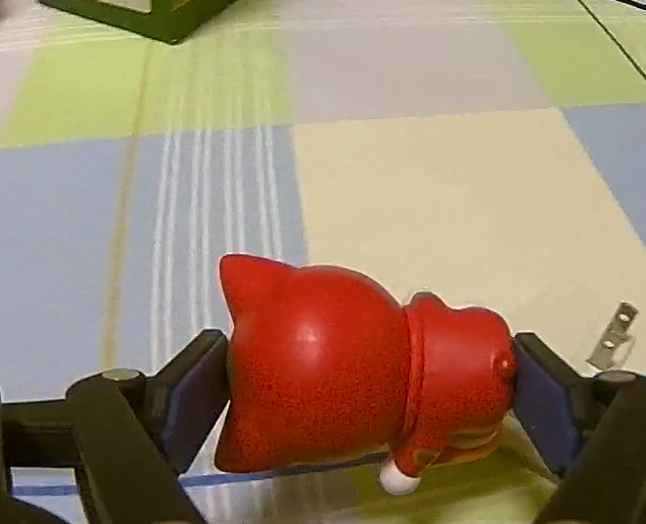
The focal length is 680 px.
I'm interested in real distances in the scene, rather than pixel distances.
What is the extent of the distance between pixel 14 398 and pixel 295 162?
16.1 cm

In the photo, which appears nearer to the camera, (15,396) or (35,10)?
(15,396)

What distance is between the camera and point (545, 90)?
35.7cm

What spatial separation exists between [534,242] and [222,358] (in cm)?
17.7

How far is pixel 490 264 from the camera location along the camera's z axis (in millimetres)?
268

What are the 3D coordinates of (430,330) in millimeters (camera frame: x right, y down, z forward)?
(22, 14, 139)

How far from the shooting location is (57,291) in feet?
0.82

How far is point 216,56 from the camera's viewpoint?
0.36m

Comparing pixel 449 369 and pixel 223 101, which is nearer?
pixel 449 369

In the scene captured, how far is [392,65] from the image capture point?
36.6 centimetres

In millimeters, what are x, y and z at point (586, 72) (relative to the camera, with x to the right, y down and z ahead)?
(158, -112, 374)

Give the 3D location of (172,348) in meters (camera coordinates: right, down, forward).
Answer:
(-0.053, 0.031, 0.235)

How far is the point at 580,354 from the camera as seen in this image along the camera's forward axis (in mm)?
239

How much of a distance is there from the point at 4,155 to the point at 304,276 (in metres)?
0.22

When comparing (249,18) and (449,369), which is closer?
(449,369)

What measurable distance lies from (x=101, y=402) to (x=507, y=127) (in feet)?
0.93

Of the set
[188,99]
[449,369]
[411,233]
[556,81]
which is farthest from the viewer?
[556,81]

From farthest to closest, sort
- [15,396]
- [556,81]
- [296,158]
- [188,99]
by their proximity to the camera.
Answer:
[556,81], [188,99], [296,158], [15,396]

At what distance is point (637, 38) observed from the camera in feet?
1.35

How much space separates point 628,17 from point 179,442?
17.84 inches

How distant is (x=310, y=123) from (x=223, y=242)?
89 mm

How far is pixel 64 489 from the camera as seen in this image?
19.1 cm

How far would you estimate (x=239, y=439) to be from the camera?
0.473ft
